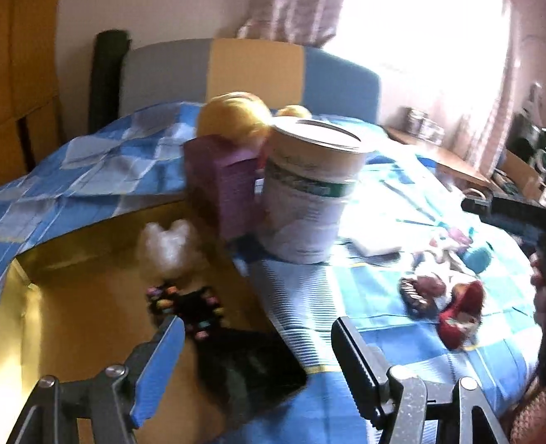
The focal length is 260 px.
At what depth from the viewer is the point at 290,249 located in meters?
0.328

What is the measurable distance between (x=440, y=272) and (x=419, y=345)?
117 millimetres

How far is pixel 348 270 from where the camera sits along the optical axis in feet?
1.122

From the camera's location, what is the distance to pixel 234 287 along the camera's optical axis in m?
0.250

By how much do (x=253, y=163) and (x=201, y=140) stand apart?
8.9 centimetres

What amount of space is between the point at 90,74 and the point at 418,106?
71.38 inches

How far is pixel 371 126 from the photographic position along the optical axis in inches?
39.07

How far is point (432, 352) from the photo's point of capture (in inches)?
9.40

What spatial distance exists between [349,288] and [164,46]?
1090 millimetres

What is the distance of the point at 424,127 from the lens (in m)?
1.299

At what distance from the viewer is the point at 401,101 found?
1290 millimetres

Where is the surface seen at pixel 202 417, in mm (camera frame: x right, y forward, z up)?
(-57, 162, -163)

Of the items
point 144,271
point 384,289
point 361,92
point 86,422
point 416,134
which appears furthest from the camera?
point 416,134

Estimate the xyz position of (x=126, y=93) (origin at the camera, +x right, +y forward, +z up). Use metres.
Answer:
(-0.589, 0.834, 0.553)

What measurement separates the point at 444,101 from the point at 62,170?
6.575 feet

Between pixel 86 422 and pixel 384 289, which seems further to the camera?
pixel 384 289

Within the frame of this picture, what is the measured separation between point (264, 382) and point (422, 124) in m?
1.636

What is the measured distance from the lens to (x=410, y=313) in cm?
29.0

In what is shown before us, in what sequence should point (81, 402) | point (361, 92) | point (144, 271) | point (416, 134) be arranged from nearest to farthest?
point (81, 402)
point (144, 271)
point (361, 92)
point (416, 134)

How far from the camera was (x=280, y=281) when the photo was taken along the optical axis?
0.302 metres

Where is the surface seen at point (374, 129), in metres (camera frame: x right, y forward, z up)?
(0.427, 0.973, 0.396)

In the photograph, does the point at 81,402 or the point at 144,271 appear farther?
the point at 144,271

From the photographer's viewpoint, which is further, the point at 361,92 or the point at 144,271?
the point at 361,92
